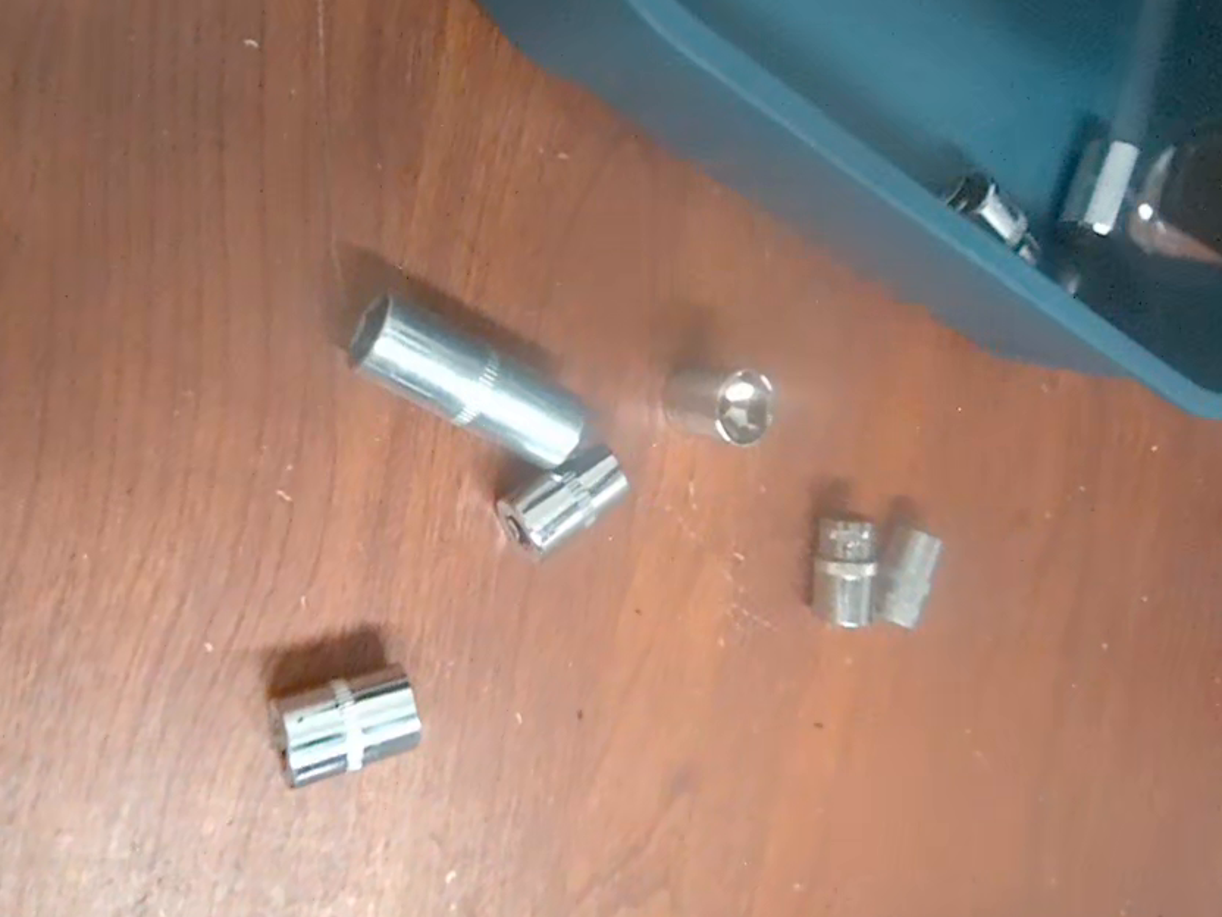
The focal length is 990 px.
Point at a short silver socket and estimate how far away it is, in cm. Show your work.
Location: (718, 403)
Endpoints: (666, 408), (774, 408)
Size in pixels = 774 - 666 = 108 px
Physical size ≈ 2.5 cm
Distance from the camera = focal length × physical size / size in pixels = 990 × 2.5 / 108 = 22.9 cm
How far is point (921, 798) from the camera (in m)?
0.292
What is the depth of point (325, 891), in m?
0.208
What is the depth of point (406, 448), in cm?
20.7
